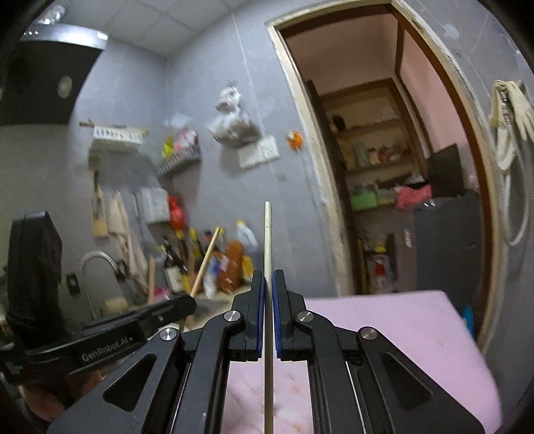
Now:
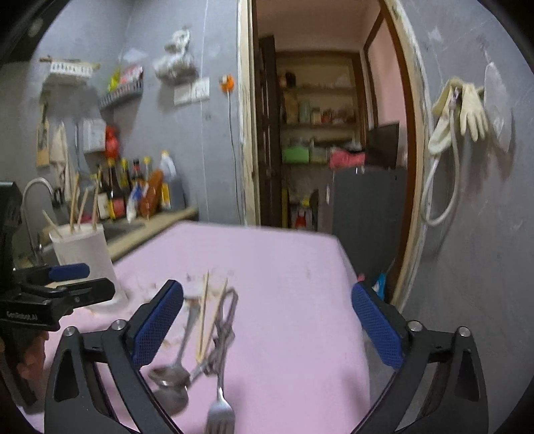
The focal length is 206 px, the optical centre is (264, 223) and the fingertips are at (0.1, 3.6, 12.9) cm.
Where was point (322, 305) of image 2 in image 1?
[461, 373]
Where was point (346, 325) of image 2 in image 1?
[486, 382]
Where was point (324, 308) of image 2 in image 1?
[463, 376]
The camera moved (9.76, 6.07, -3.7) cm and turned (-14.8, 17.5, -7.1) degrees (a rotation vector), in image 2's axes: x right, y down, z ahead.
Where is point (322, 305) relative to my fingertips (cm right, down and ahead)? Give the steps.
Same point in image 1: (461, 373)
Lens distortion: too large to triangulate
Depth ≈ 26.0 cm
Right of the camera ≈ 8.0 cm
Down from the camera ≈ 11.4 cm
Offset = (right, down, depth) − fingertips = (8.0, 11.4, 26.0) − (0.1, 3.6, 12.9) = (7.9, 7.8, 13.1) cm
Is that point where the fingertips would close? no
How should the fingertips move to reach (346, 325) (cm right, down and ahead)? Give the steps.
Same point in image 1: (486, 382)
Lens distortion: too large to triangulate
Depth ≈ 21.6 cm
Right of the camera ≈ 10.1 cm
Down from the camera ≈ 12.6 cm
Offset = (right, down, depth) − fingertips = (10.1, 12.6, 21.6) − (0.1, 3.6, 12.9) = (10.0, 9.0, 8.7) cm
Is that point where the fingertips would close? no
